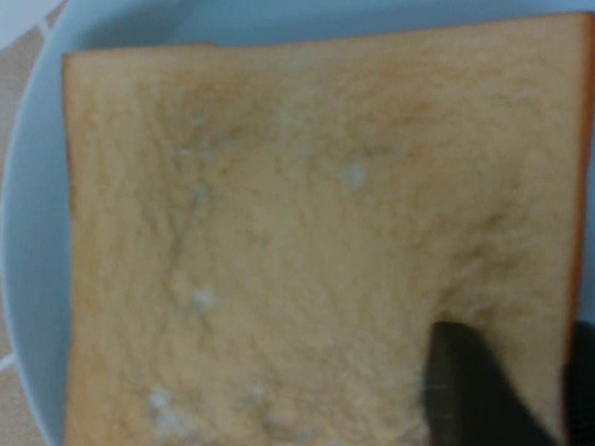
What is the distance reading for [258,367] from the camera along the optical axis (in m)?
0.11

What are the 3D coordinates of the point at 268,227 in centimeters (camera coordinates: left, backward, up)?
(0.6, -11.1, -0.1)

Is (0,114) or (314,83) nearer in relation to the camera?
(314,83)

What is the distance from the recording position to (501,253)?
0.10 metres

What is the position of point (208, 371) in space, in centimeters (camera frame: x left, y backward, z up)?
(1.8, -11.2, -3.0)

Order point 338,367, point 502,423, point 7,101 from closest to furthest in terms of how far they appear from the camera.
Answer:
point 502,423 → point 338,367 → point 7,101

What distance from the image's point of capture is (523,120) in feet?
0.34

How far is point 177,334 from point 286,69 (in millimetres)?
57

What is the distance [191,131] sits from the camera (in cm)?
11.3

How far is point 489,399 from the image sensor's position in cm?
9.0

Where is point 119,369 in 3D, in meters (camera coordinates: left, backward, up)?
(0.037, -0.116, -0.030)

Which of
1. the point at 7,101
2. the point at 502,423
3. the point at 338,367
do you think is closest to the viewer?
the point at 502,423

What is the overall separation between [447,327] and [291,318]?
0.03m

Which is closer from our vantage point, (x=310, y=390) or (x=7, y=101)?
(x=310, y=390)

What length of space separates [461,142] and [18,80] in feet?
0.38

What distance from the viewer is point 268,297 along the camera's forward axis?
11.1 cm

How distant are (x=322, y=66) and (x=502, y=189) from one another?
0.04 m

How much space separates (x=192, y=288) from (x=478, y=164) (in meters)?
0.06

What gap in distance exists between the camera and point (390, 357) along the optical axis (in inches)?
4.06

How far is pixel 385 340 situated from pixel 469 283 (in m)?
0.02

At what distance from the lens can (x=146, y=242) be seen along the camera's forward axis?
115 mm

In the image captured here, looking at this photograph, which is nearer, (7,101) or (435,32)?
(435,32)

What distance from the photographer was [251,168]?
0.11m
